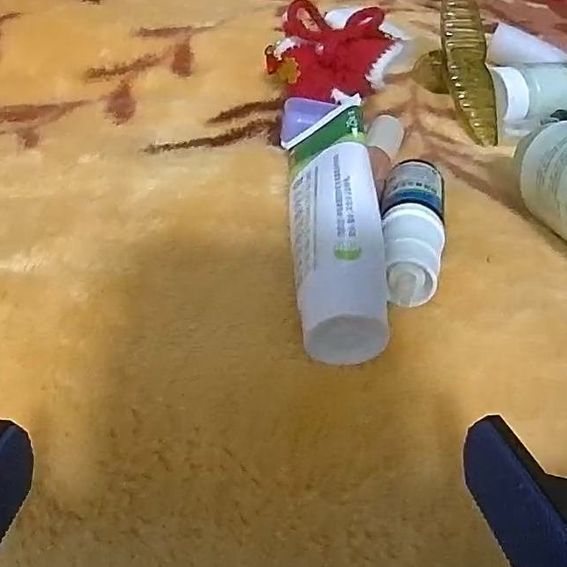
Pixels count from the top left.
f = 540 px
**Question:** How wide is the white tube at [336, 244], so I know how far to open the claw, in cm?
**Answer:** 2.7 cm.

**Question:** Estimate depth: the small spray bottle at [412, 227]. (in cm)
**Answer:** 16.2 cm.

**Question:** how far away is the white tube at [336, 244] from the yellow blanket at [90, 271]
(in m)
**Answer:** 0.071 m.

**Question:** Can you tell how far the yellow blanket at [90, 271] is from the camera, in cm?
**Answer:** 15.4 cm.

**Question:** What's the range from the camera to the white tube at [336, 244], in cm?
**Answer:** 14.7 cm.

